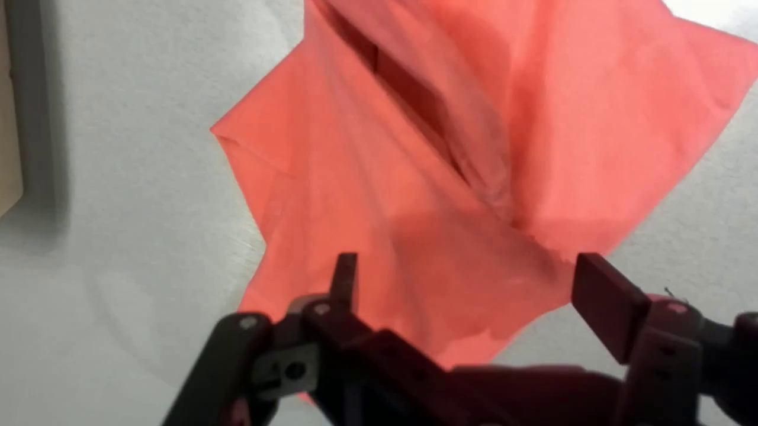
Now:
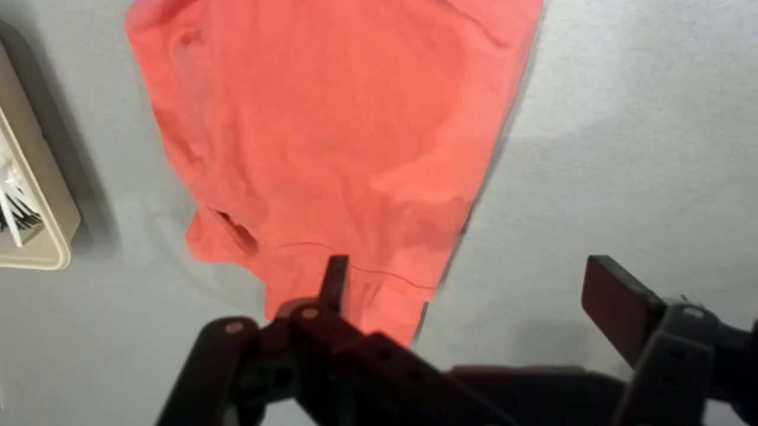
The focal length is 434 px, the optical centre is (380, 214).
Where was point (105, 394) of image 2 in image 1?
out of view
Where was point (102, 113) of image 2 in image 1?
[100, 72]
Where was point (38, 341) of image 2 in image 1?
out of view
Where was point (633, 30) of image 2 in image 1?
out of view
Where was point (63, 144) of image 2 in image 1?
[34, 99]
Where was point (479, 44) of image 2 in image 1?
[659, 96]
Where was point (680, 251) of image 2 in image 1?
out of view
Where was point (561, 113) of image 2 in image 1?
[717, 214]
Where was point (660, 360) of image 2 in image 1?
on the gripper
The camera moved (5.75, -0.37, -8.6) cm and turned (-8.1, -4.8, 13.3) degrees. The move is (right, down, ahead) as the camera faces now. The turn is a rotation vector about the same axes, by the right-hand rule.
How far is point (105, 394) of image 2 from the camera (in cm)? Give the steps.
In image 1: out of view, so can't triangulate
Depth by eye: about 57.5 cm
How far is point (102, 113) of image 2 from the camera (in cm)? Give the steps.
In image 1: (100, 72)
Lens distortion: small
With the camera's turn undone = (100, 72) rotated by (8.1, 4.8, -13.3) degrees = (106, 76)
Parallax in y = 76 - 113 = -37 px
Pixels from centre = 76 - 214 = -138 px
Depth = (focal length * move down - pixels from centre * move ahead) / parallax = (434 * (-0.37) - (-138) * (-8.6)) / (-37) = (-160.58 - 1186.8) / (-37) = -1347.38 / (-37) = 36.4 cm
